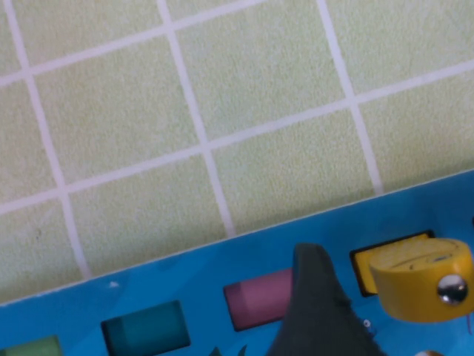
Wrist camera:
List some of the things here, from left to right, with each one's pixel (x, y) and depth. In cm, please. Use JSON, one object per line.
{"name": "blue puzzle board", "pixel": [196, 279], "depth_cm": 14.0}
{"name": "yellow wooden block", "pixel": [406, 284], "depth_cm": 10.1}

